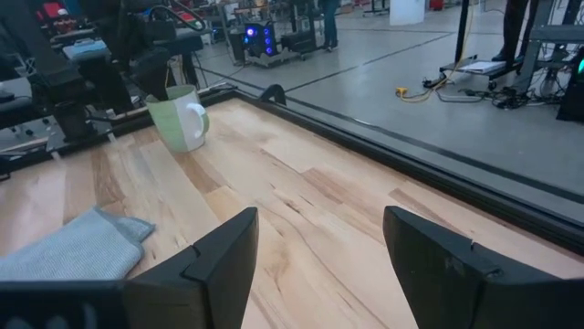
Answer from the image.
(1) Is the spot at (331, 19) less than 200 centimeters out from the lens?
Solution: no
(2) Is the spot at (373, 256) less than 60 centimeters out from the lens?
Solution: yes
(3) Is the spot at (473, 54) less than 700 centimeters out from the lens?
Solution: yes
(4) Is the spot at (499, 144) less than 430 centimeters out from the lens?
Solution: yes
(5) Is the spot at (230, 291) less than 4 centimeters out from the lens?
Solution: no
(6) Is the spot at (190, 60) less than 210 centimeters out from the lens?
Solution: yes
